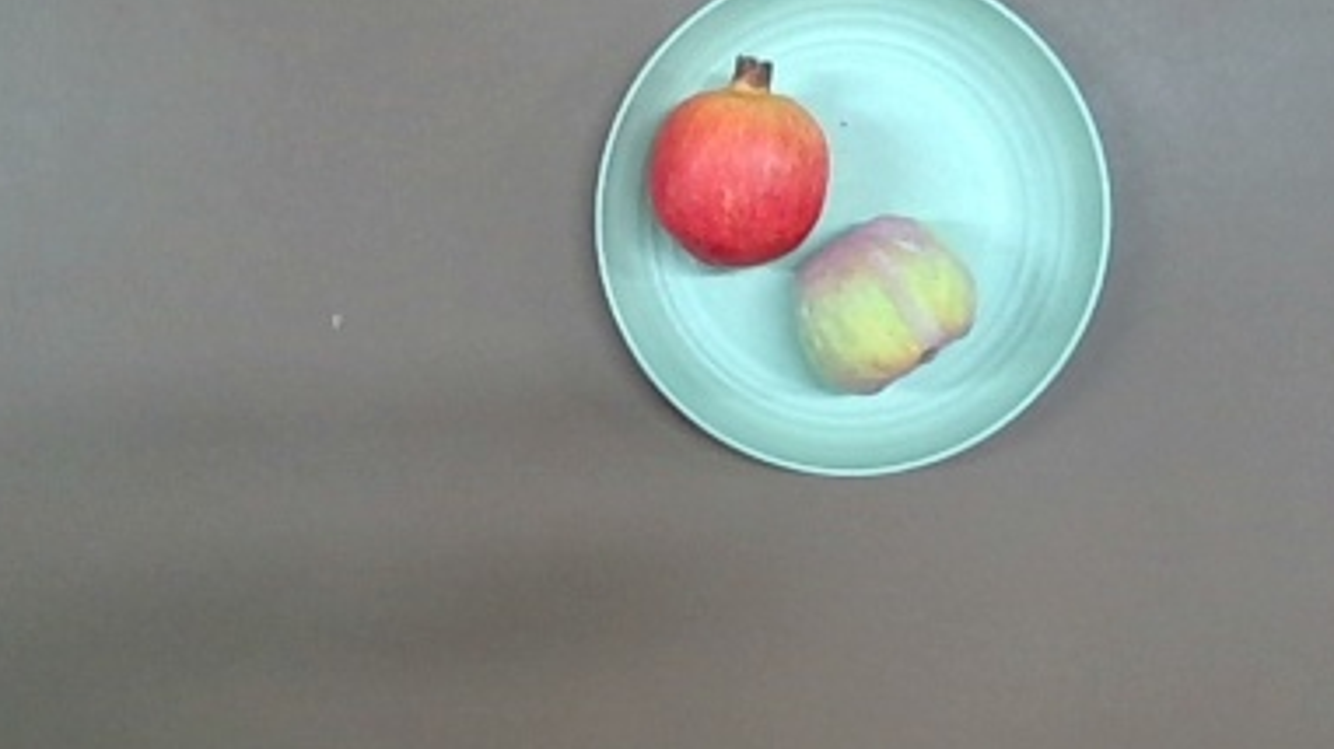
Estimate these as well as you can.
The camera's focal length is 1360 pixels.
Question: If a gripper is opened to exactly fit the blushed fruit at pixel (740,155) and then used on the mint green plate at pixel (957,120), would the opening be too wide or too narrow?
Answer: Too narrow

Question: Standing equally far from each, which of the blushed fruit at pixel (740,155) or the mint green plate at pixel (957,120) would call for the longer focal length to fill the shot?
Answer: The blushed fruit

